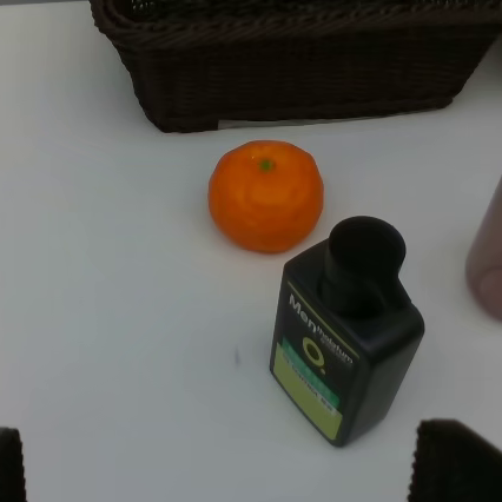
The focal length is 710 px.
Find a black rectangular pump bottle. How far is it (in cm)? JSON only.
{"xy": [349, 327], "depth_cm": 31.5}
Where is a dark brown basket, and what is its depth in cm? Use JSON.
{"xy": [212, 55], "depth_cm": 47.2}
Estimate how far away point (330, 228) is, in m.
0.482
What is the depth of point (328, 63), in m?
0.491
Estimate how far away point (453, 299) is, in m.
0.446
